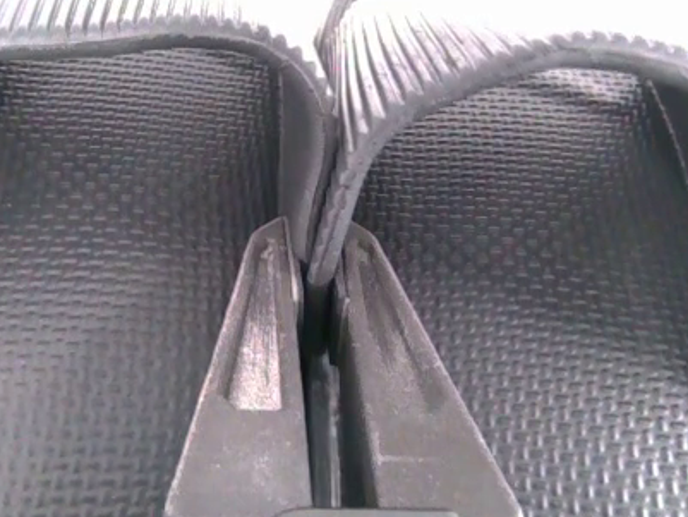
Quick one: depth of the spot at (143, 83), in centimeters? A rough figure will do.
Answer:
~17 centimeters
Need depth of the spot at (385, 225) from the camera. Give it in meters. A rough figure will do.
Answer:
~0.16 meters
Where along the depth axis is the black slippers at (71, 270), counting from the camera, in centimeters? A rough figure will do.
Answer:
~14 centimeters
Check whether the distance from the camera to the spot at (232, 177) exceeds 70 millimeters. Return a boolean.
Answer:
true
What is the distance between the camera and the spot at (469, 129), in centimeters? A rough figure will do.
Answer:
~18 centimeters
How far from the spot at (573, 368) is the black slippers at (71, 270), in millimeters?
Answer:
~136 millimeters
